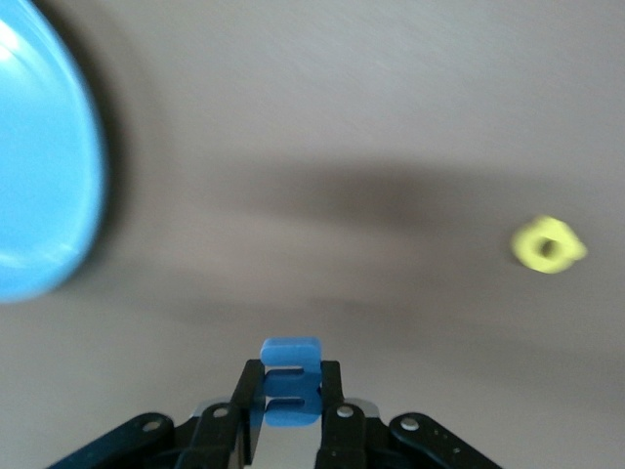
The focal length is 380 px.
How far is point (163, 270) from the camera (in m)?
0.240
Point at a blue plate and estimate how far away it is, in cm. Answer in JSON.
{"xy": [53, 171], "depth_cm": 22.2}
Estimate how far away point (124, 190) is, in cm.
22.7
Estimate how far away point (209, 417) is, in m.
0.114
